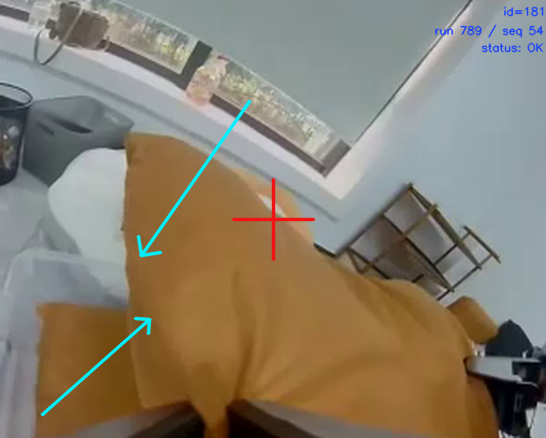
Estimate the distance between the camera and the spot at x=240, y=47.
That's 1.148 m.

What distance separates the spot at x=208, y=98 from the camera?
Roughly 1.155 m.

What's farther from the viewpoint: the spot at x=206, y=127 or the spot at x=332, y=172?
Farther: the spot at x=332, y=172

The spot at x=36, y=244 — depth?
Estimated at 0.556 m.

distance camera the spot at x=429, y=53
It's about 1.304 m away.

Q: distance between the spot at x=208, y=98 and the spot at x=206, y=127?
Close to 0.160 m.

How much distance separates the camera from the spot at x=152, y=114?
About 1.021 m from the camera.

